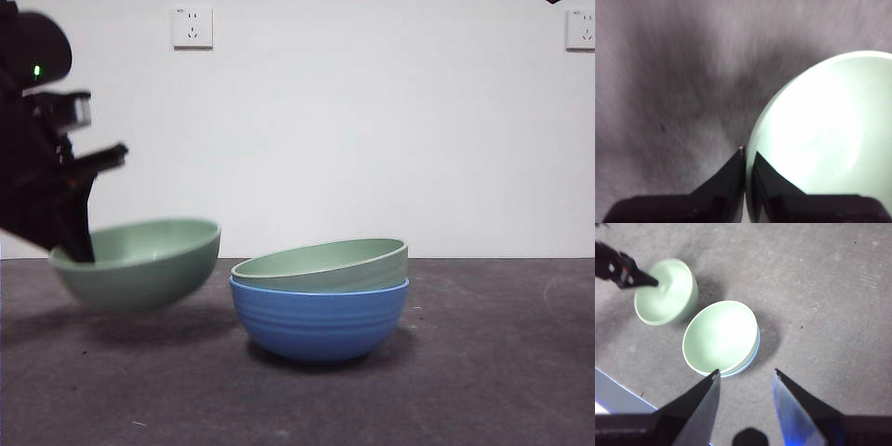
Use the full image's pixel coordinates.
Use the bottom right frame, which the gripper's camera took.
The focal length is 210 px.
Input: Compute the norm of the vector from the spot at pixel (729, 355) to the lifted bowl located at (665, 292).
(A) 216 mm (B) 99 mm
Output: (A)
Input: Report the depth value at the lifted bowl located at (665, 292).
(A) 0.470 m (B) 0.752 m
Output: (A)
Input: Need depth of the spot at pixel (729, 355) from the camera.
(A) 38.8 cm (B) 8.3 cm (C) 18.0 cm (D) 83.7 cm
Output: (A)
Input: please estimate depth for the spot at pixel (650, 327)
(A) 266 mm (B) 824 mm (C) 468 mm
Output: (C)
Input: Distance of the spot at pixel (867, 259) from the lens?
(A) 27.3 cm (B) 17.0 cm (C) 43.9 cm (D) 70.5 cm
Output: (C)
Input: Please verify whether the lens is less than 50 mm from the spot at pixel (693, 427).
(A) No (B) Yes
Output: (A)
